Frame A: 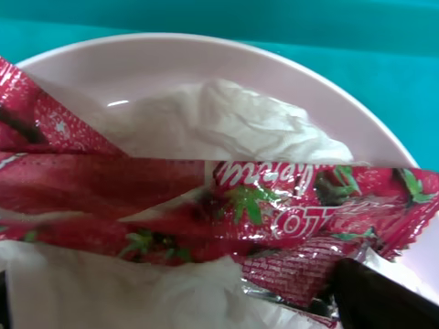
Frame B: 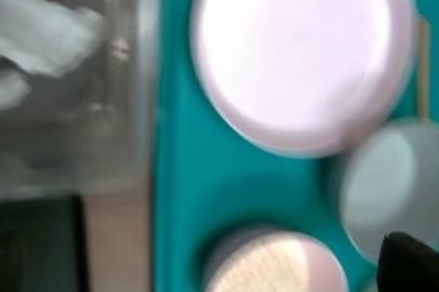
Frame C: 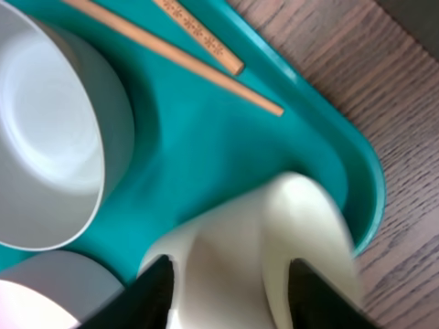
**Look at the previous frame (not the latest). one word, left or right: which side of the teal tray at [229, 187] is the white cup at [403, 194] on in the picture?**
Right.

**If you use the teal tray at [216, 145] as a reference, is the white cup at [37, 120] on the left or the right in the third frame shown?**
Left.

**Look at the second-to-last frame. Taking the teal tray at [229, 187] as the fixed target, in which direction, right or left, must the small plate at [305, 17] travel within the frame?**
Left.

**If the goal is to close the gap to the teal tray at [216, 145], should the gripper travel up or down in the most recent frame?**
Up.

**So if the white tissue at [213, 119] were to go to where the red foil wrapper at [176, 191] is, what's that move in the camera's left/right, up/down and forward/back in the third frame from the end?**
Left: 1.1 centimeters, down: 2.2 centimeters, back: 1.5 centimeters.

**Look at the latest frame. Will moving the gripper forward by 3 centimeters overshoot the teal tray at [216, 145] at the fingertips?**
Nope.

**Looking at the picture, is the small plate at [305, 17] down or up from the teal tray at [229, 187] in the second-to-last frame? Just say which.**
Up.

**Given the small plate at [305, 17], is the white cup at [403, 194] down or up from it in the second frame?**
Down.

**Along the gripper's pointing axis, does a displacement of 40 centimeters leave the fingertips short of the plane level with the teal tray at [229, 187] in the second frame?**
Nope.

